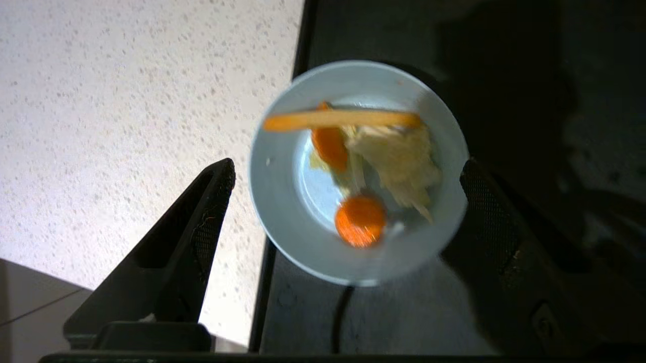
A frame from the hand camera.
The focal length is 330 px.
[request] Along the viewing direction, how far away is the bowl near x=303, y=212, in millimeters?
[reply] about 224 millimeters
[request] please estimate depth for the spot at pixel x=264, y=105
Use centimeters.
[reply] about 23.0 centimeters
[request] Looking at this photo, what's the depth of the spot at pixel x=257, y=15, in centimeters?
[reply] about 22.4 centimeters
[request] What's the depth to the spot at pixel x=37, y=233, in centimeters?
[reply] about 30.8 centimeters
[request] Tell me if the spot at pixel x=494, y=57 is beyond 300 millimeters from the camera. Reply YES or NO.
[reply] NO
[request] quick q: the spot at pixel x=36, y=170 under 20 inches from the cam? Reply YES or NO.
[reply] YES
